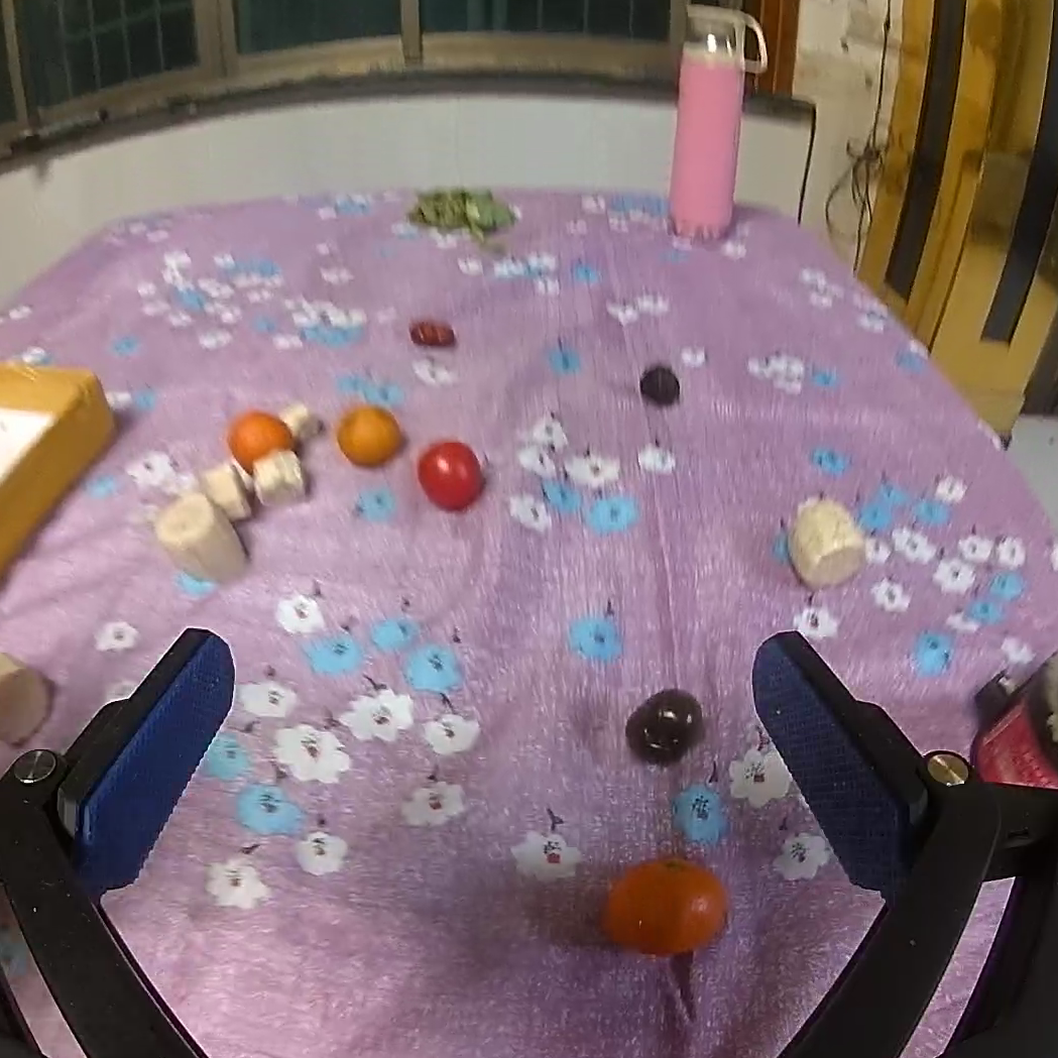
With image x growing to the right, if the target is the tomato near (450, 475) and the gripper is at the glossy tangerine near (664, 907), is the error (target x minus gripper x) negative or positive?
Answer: Negative.
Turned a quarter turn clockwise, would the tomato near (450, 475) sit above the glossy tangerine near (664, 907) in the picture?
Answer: Yes.
